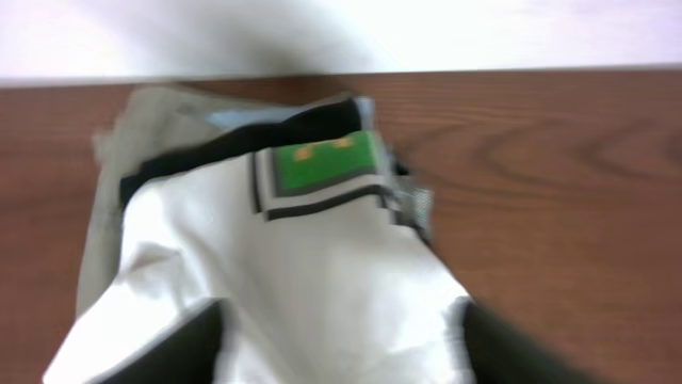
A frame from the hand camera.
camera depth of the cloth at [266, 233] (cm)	19.9
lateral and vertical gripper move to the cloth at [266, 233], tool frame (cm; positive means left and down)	(4.4, 3.7)
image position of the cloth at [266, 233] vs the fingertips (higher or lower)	higher
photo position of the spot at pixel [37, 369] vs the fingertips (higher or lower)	lower
